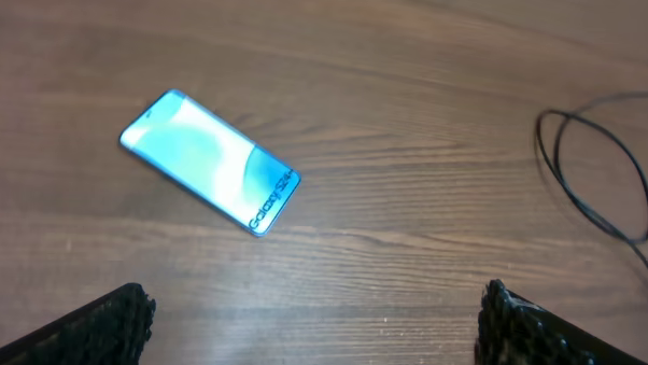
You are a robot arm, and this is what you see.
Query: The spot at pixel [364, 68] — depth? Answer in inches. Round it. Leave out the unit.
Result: 17
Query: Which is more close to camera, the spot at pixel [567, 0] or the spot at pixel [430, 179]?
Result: spot at pixel [430, 179]
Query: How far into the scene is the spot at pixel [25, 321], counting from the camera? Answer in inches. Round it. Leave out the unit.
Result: 10
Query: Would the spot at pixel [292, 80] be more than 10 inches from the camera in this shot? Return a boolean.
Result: True
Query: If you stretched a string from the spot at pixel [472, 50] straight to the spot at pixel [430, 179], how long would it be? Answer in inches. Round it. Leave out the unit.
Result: 10
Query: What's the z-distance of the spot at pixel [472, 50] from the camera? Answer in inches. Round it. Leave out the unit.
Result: 21
